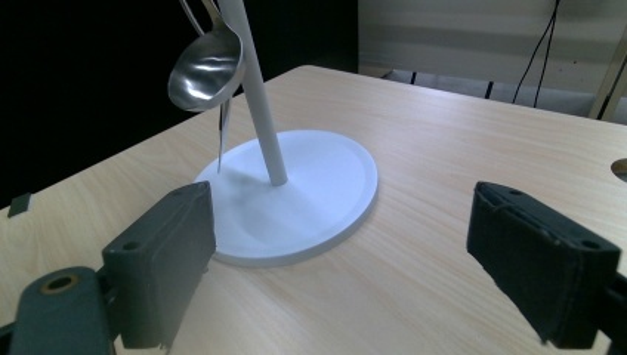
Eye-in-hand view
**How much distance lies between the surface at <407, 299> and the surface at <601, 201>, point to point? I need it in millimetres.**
Looks like 190 mm.

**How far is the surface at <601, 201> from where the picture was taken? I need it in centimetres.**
I'd say 26.5 cm.

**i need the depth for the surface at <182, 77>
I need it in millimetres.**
Maybe 237 mm.

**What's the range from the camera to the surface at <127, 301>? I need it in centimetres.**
Roughly 6.4 cm.

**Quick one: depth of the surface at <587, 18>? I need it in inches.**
Depth: 40.2 in.

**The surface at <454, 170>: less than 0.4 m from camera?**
Yes

